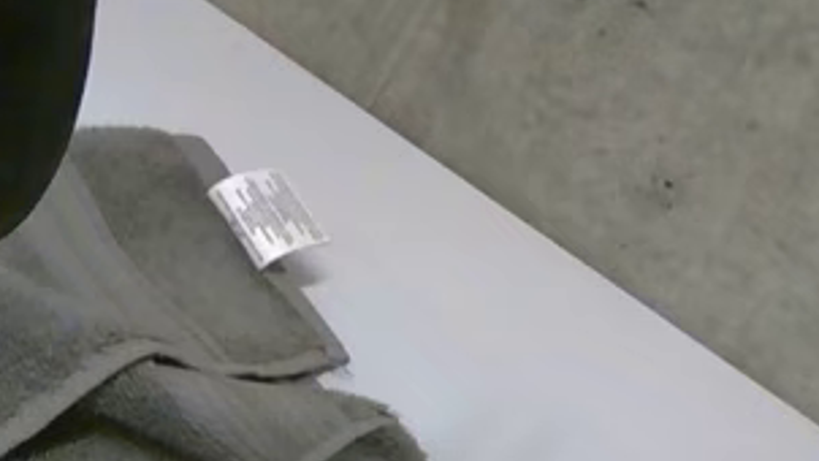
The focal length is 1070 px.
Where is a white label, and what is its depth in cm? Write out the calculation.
Position in the image: (275, 223)
Endpoints: (239, 174), (291, 251)
Size in pixels = sqrt((291 - 239)^2 + (251 - 174)^2) = 93 px
Real size ≈ 4.3 cm
Depth = focal length * real size / size in pixels = 1070 * 4.3 / 93 = 49.5 cm
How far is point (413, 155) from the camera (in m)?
0.73
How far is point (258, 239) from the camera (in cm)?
47.2
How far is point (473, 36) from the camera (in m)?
0.73
